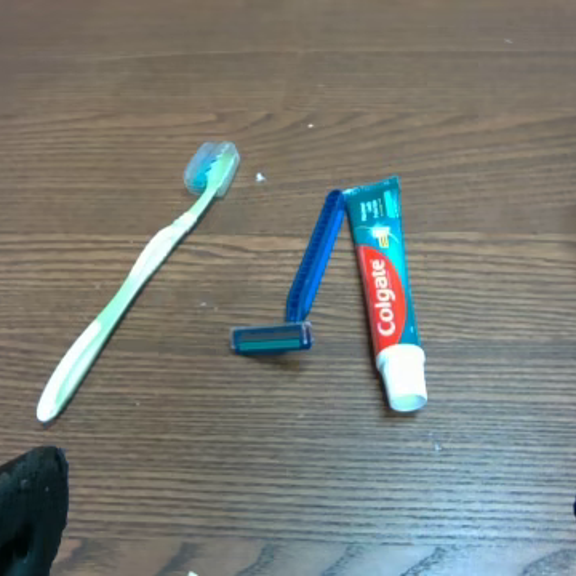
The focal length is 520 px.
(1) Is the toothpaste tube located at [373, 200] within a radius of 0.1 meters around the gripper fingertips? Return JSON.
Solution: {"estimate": false}
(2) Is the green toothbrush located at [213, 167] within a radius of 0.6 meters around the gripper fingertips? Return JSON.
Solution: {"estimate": true}
